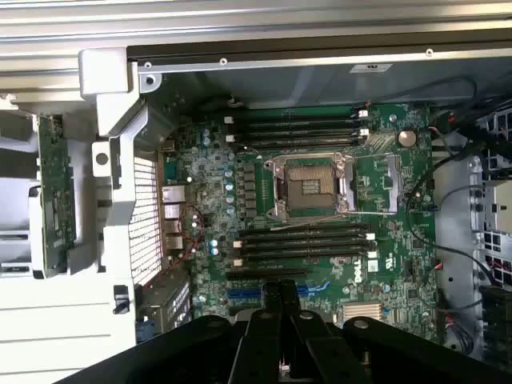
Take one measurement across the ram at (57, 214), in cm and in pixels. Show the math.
Actual size ≈ 16.2 cm
Edges: (54, 115), (60, 272)
Size in the image = sqrt((60 - 54)^2 + (272 - 115)^2) = 157 px
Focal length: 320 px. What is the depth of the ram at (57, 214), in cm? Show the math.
Depth = focal length * actual size / size in the image = 320 * 16.2 / 157 = 33.0 cm
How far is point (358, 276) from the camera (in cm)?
36.2
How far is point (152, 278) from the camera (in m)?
0.294
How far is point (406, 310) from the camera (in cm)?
36.3
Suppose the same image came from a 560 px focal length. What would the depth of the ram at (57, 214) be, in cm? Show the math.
Depth = focal length * actual size / size in the image = 560 * 16.2 / 157 = 57.8 cm
